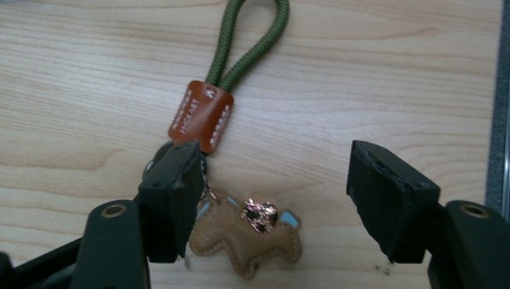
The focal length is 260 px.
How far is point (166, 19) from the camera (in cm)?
14.5
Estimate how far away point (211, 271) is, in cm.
13.4
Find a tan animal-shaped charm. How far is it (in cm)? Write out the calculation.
Pixel: (255, 235)
Opposite edges: (237, 272), (257, 204)
Size in the image = sqrt((257 - 237)**2 + (272 - 204)**2) = 71 px
Real size ~ 3.6 cm
Distance from the camera = focal length * real size / size in the image = 260 * 3.6 / 71 = 13.2 cm
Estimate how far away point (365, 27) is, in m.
0.146
